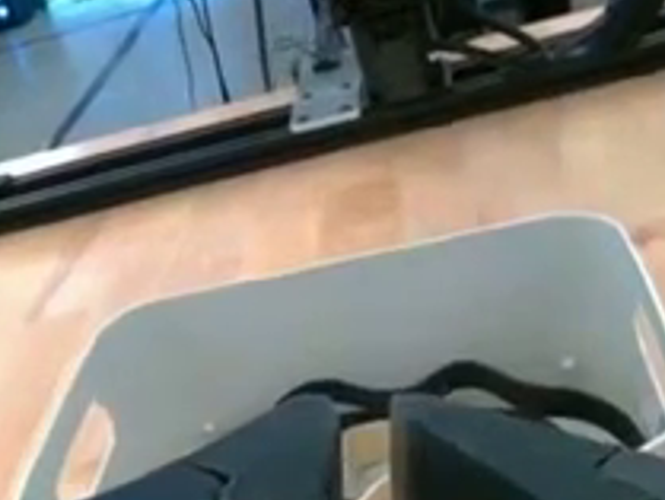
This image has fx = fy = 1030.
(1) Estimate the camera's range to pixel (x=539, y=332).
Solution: 38.8 centimeters
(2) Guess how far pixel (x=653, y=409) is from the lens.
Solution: 33.3 centimeters
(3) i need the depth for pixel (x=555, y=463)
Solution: 8.1 centimeters
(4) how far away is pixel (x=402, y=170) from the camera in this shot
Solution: 65.7 centimeters
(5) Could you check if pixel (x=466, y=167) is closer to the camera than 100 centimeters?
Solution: Yes
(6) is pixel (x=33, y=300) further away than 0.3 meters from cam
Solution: Yes
